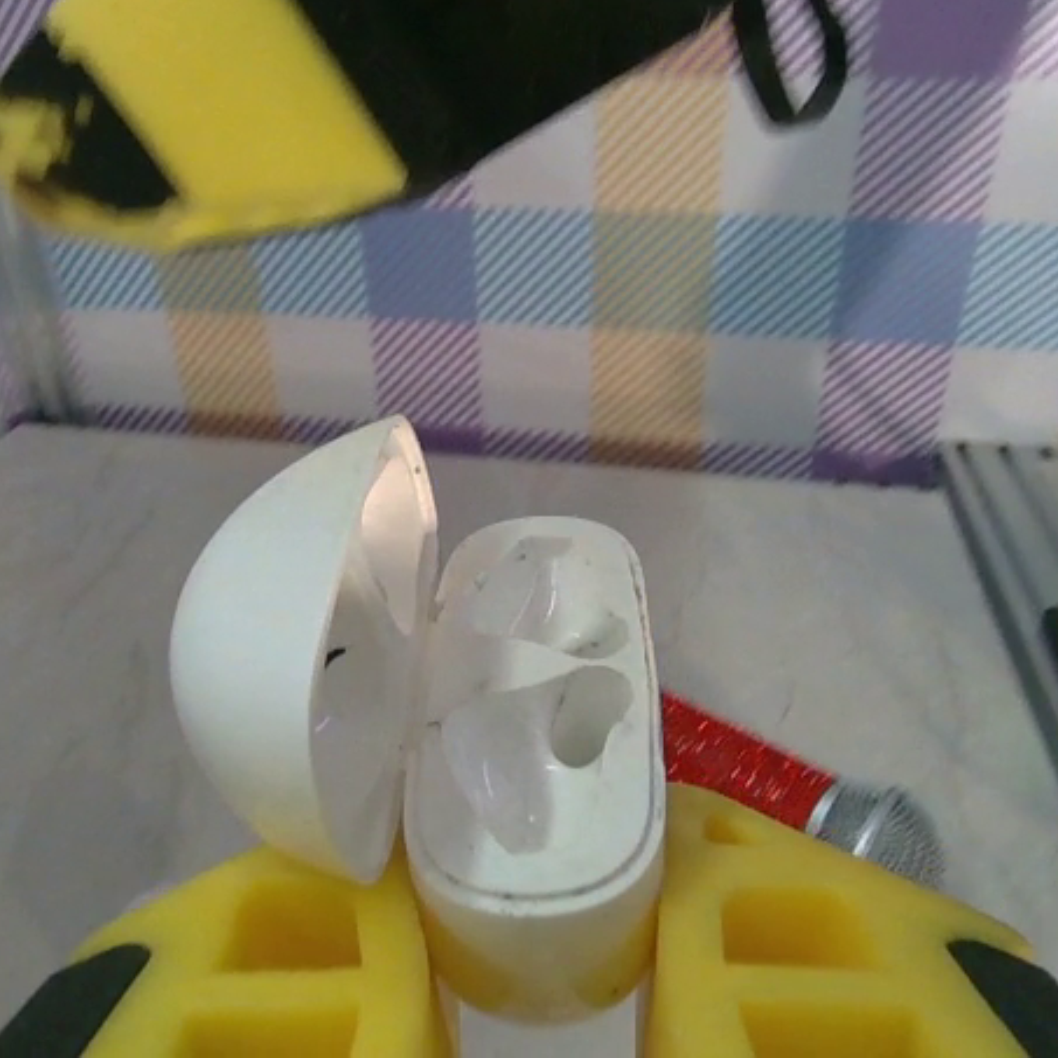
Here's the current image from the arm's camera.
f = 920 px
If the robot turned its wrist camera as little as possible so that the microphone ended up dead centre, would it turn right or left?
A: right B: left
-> A
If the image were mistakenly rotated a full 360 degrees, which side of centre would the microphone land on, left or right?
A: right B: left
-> A
